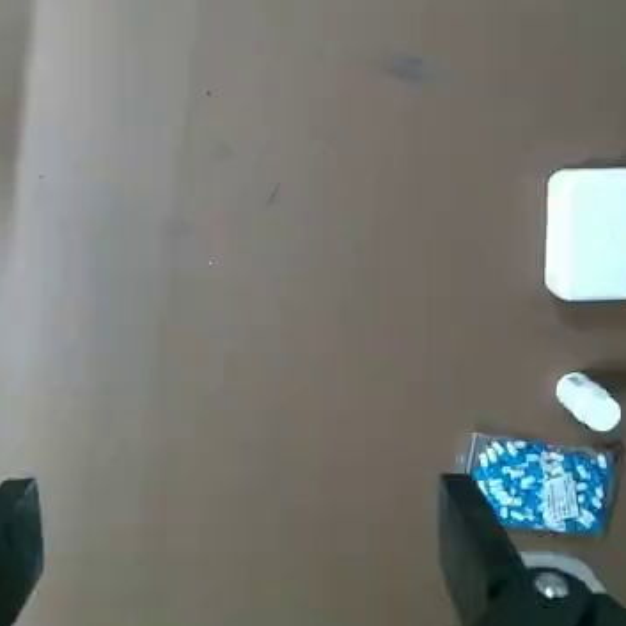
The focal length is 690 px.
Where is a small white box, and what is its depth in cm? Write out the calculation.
Pixel: (602, 229)
Edge pixels: (599, 169), (599, 300)
Size in pixels = 300 − 169 = 131 px
Actual size ≈ 10.7 cm
Depth = focal length × actual size / size in pixels = 690 × 10.7 / 131 = 56.4 cm
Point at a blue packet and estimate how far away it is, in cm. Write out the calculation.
Pixel: (541, 486)
Edge pixels: (534, 530), (544, 442)
Size in pixels = √((544 − 534)² + (530 − 442)²) = 89 px
Actual size ≈ 8.2 cm
Depth = focal length × actual size / size in pixels = 690 × 8.2 / 89 = 63.6 cm
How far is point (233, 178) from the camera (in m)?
0.573
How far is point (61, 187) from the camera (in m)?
0.570
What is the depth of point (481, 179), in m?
0.579
